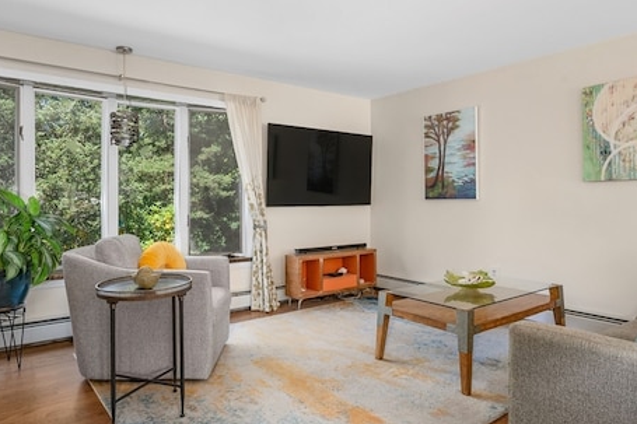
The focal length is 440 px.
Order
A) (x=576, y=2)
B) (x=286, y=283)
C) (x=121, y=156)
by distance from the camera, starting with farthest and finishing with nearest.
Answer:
(x=286, y=283)
(x=121, y=156)
(x=576, y=2)

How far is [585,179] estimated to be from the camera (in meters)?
3.68

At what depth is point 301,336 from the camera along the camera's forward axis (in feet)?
12.2

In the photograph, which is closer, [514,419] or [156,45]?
[514,419]

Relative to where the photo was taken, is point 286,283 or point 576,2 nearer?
point 576,2

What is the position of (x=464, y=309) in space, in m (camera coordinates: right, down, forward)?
(0.87, 0.58, 2.66)

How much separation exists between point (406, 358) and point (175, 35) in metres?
3.02

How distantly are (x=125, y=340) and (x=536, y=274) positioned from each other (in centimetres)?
343

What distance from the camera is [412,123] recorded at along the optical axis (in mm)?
5108

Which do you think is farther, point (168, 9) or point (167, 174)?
point (167, 174)

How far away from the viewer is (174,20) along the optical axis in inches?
125

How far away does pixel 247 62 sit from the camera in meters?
4.14

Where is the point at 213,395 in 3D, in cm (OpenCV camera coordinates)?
(-62, 107, 261)

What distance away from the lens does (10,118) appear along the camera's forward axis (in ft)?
11.8

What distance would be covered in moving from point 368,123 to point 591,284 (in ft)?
10.1

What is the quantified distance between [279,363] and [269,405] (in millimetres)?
637

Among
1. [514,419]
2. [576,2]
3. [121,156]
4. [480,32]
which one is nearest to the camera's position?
[514,419]

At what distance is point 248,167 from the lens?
4571 millimetres

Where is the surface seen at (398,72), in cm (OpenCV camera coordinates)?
(80, -140, 442)

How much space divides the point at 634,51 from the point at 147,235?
441cm

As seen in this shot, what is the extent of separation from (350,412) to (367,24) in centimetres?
261

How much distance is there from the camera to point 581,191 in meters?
3.73

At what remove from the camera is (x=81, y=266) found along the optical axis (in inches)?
105
